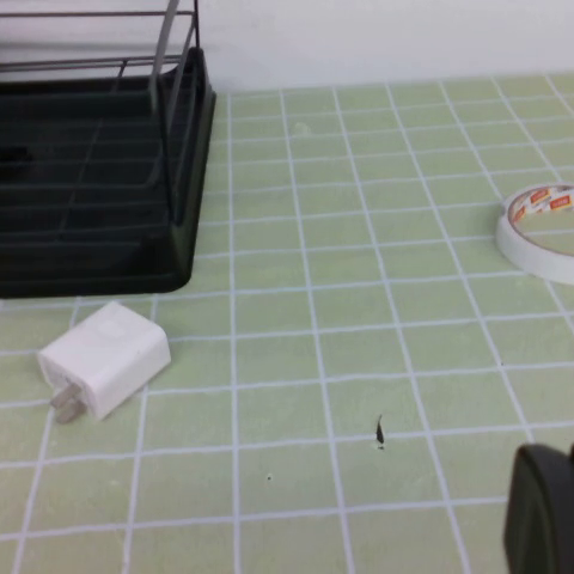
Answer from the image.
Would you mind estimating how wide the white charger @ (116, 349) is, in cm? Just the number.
6.7
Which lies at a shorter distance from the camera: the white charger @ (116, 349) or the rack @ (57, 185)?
white charger
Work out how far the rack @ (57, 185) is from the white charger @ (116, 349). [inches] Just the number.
7.4
